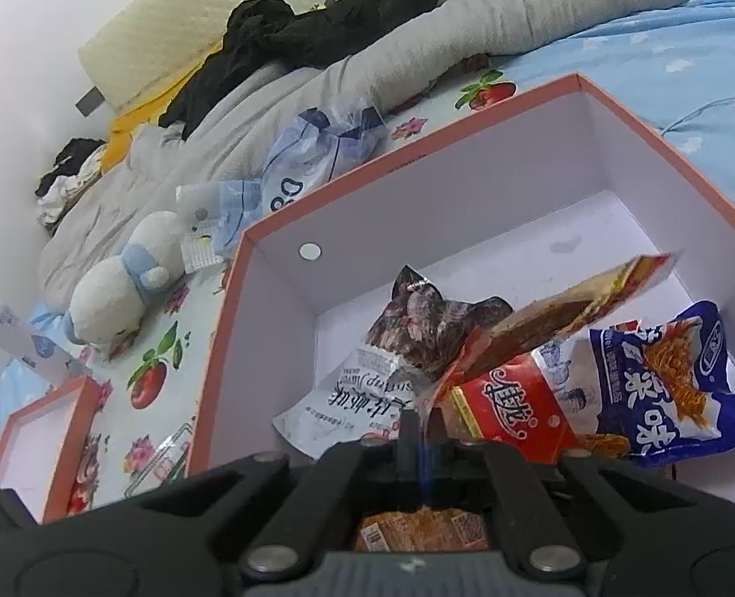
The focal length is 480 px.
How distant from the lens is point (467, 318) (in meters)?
0.332

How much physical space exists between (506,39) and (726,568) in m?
0.711

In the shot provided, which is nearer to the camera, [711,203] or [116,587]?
[116,587]

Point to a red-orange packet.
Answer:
(577, 306)

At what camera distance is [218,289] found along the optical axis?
603mm

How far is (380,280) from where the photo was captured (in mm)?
444

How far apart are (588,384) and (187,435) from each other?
38.8 cm

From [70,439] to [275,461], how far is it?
609mm

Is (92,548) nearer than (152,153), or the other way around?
(92,548)

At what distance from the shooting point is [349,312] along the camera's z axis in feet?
1.472

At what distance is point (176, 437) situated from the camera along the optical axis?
46.4 centimetres

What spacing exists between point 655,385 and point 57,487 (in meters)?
0.639

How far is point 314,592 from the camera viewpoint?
0.163 feet

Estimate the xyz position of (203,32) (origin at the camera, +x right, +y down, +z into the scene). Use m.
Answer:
(-0.683, -1.067, 1.652)

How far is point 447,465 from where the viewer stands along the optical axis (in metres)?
0.096

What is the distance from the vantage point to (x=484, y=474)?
87 mm

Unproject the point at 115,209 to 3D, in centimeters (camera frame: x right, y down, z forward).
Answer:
(-59.7, -21.0, 101.5)
